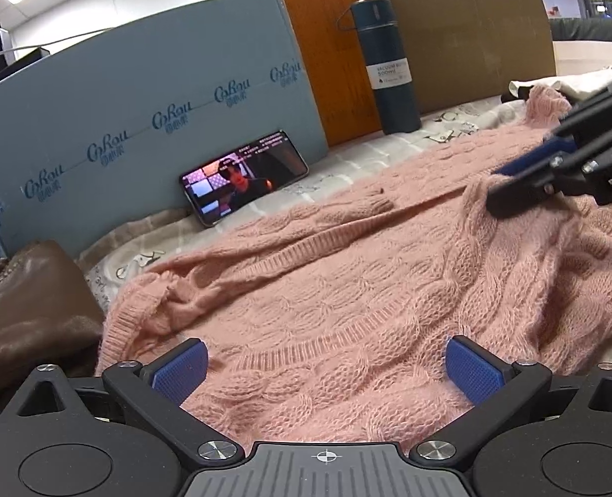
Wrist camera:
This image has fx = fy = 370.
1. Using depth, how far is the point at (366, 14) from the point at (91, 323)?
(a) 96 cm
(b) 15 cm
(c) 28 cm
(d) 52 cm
(d)
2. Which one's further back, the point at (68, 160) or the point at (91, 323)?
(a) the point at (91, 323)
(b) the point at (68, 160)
(b)
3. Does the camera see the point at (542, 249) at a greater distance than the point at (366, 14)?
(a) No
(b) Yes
(a)
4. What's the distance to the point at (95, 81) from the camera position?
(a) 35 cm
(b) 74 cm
(a)
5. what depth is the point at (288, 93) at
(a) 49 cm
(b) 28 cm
(a)
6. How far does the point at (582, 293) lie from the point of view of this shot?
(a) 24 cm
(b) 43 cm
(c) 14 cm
(c)
